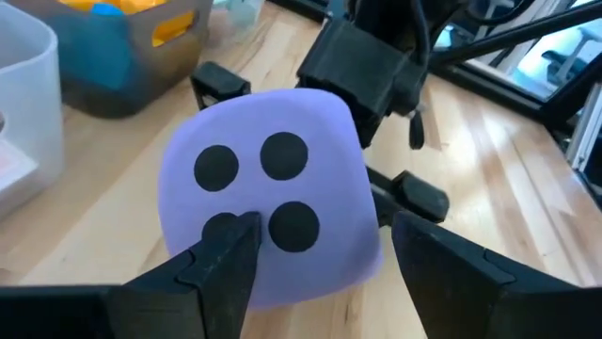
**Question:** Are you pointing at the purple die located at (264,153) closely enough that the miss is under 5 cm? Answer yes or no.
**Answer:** Yes.

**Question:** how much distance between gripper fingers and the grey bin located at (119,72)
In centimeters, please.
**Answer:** 17.9 cm, roughly.

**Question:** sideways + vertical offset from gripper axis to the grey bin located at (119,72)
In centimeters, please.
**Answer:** You'd move 13.1 cm left and 5.0 cm up.

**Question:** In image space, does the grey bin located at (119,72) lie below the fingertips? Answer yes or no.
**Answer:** No.

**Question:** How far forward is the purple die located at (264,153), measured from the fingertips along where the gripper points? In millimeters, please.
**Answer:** 12 mm in the pointing direction.

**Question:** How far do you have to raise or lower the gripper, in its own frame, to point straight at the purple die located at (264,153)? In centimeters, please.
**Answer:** It's 2.3 cm up.

